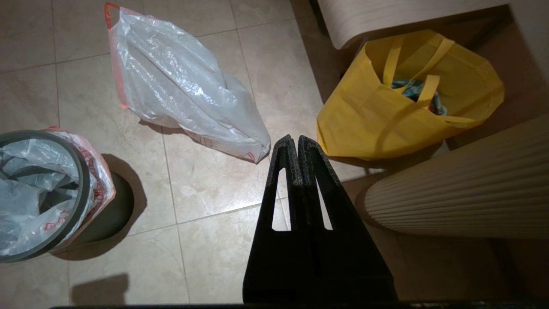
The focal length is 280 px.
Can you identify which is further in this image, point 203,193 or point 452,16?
point 203,193

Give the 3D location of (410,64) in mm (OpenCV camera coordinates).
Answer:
(325, -221, 665)

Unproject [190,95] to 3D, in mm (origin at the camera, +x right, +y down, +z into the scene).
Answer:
(-202, -145, 660)

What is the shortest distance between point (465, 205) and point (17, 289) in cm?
105.5

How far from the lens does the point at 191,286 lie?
75.3 centimetres

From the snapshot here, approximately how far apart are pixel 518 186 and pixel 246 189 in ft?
2.071

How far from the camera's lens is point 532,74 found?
1.969 feet

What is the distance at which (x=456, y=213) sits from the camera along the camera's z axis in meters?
0.433

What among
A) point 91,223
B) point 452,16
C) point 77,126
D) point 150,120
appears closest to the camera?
point 452,16

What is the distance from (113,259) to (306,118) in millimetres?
690

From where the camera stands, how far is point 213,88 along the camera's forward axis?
2.200ft

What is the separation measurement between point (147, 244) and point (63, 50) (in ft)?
2.415

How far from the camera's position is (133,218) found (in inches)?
31.23

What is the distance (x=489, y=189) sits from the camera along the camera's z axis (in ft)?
1.127

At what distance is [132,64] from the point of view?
0.645 metres

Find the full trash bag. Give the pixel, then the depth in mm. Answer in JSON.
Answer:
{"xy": [180, 90], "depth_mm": 668}

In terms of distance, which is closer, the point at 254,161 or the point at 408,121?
the point at 408,121

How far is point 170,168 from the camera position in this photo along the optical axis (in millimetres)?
831
